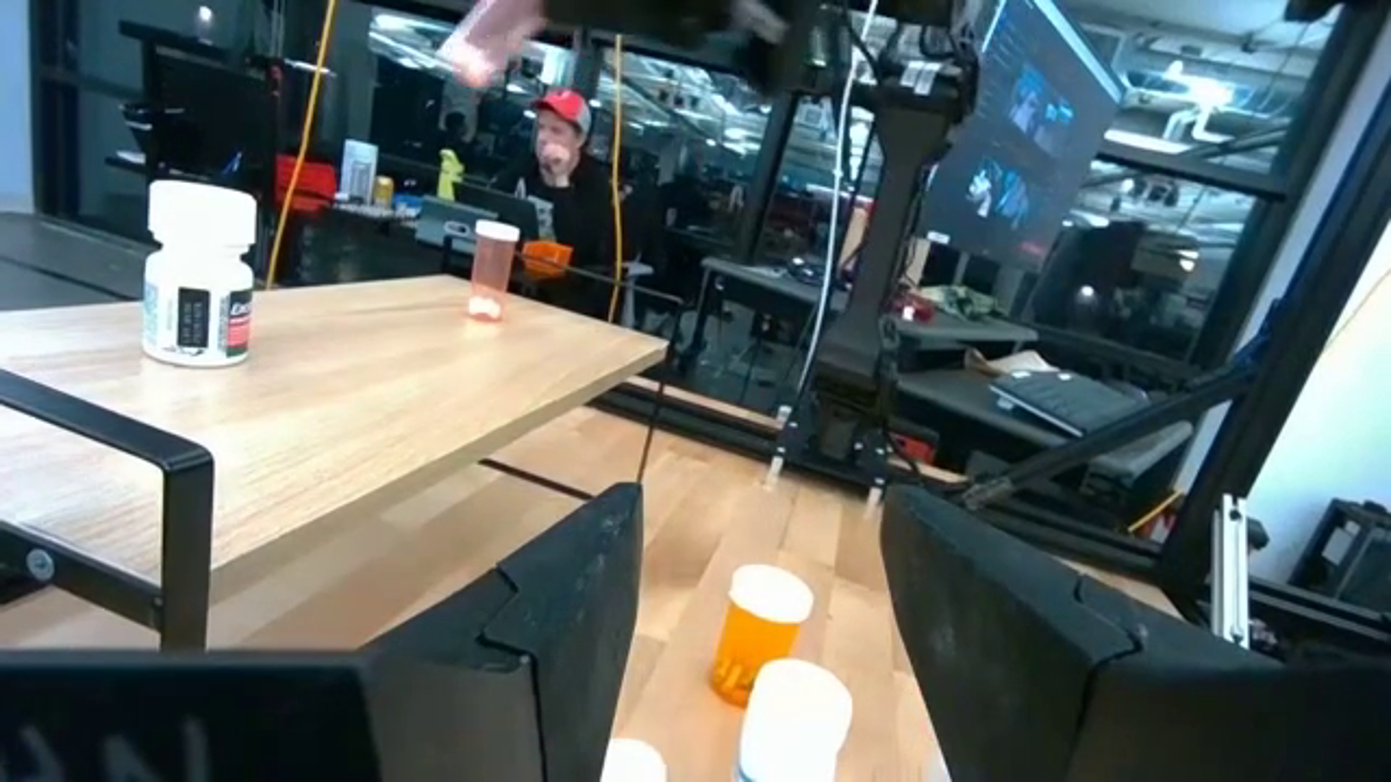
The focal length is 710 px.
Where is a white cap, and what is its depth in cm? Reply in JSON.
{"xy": [201, 213], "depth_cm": 26.1}
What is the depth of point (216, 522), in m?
0.19
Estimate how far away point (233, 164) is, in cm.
189.3
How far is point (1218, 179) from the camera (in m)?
2.92
